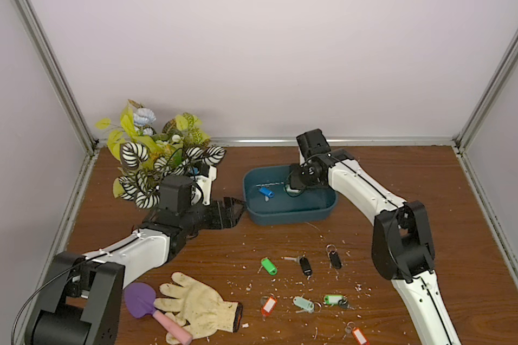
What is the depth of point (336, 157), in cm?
85.1
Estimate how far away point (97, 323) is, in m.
0.472
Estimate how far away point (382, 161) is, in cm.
119.6
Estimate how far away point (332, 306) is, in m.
0.902
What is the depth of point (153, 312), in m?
0.874
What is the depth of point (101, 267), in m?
0.500
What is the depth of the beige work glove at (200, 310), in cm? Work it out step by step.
Real span ≈ 10.8 cm
Edges: (188, 332), (211, 288)
Span in pixels = √((211 − 188)² + (332 − 288)²) = 50 px
Focal length ≈ 390 px
Depth = focal length × real span / span in pixels = 390 × 10.8 / 50 = 84.2 cm
